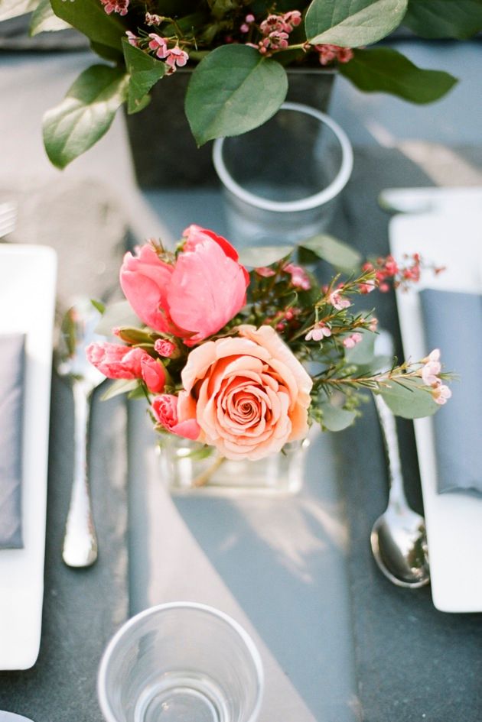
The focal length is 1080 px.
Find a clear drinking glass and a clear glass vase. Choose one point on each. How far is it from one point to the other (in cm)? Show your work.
Clear drinking glass: at (283, 176), depth ≈ 71.8 cm
Clear glass vase: at (228, 472), depth ≈ 68.4 cm
Difference across the image ≈ 19.8 cm
Depth difference = 71.8 - 68.4 = 3.4 cm
Straight-line distance = sqrt(difference across the image^2 + depth difference^2) = sqrt(19.8^2 + 3.4^2) = 20.1 cm
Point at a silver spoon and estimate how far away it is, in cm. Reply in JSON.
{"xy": [82, 400], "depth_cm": 68.6}
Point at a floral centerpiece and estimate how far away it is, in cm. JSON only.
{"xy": [255, 348], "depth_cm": 49.0}
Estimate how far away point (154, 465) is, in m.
0.692
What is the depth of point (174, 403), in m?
0.502
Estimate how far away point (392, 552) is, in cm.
65.9
